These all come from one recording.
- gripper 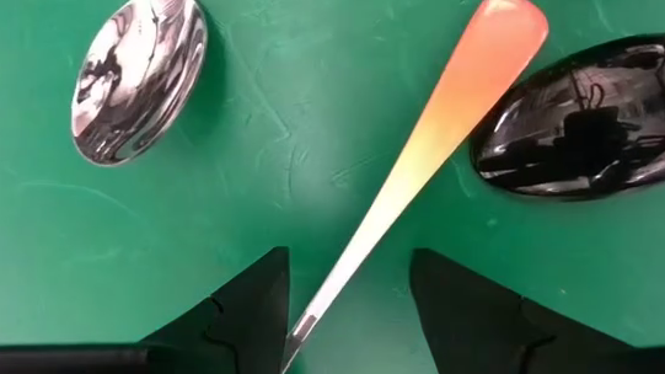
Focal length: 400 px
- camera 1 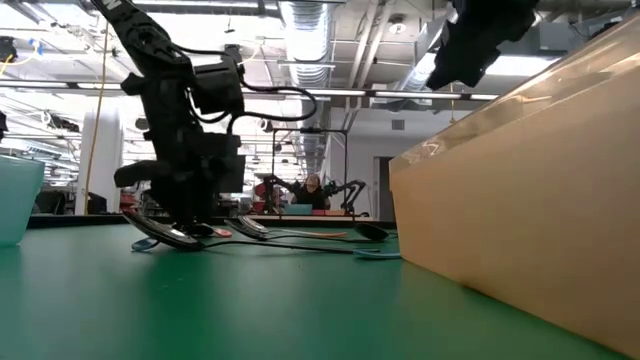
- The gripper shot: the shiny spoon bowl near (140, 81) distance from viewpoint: 0.090 m
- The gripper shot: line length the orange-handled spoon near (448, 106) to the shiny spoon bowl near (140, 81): 0.070 m
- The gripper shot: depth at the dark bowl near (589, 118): 0.080 m
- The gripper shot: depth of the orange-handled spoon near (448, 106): 0.090 m
